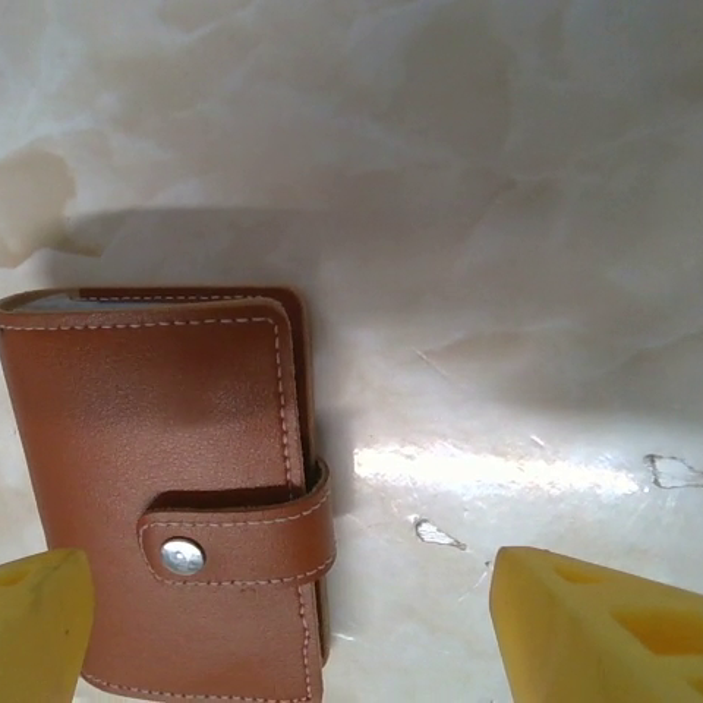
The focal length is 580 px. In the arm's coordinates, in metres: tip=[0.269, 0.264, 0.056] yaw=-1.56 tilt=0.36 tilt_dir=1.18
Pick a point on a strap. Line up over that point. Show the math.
Strap: pixel (270, 545)
Spot straight below the gripper: (356, 449)
Offset right in the picture ≈ -0.012 m
Offset up in the picture ≈ -0.012 m
Picture right, in the arm's axes = (cos(yaw), sin(yaw)) = (cos(-1.56), sin(-1.56)) = (0.011, -1.000)
Picture up, in the arm's axes = (-sin(yaw), cos(yaw)) = (1.000, 0.011)
Move = offset right · picture right + offset up · picture up = -0.012 · (0.011, -1.000) + (-0.012) · (1.000, 0.011) = (-0.012, 0.012) m
Target = tip + move = (0.269, 0.264) + (-0.012, 0.012) = (0.257, 0.276) m
Length of the move = √((-0.012)² + 0.012²) = 0.017 m
Lined up already (within 0.02 m)? 0.017 < 0.02, so yes
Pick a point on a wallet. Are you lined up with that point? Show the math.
Wallet: pixel (163, 409)
Spot straight below the gripper: (356, 449)
Offset right in the picture ≈ -0.035 m
Offset up in the picture ≈ 0.016 m
Picture right, in the arm's axes = (cos(yaw), sin(yaw)) = (cos(-1.56), sin(-1.56)) = (0.011, -1.000)
Picture up, in the arm's axes = (-sin(yaw), cos(yaw)) = (1.000, 0.011)
Move = offset right · picture right + offset up · picture up = -0.035 · (0.011, -1.000) + 0.016 · (1.000, 0.011) = (0.016, 0.035) m
Target = tip + move = (0.269, 0.264) + (0.016, 0.035) = (0.285, 0.299) m
Length of the move = √(0.016² + 0.035²) = 0.038 m
Lined up (within 0.02 m)? 0.038 ≥ 0.02, so no
